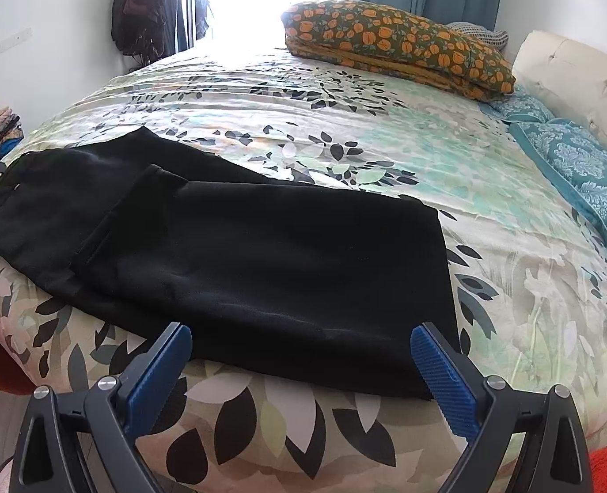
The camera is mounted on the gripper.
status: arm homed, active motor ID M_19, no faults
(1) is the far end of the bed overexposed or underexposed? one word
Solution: Overexposed
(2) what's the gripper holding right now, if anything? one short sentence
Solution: It isn't holding anything, the jaws are open and empty.
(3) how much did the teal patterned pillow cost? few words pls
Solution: Can't tell from a photo.
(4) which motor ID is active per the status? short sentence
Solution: The active motor ID is M_19.
(5) How much farther than point (449, 371) is the orange patterned pillow @ (397, 46) from the camera?
Solution: 668 mm
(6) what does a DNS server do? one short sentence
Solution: It translates domain names into IP addresses.
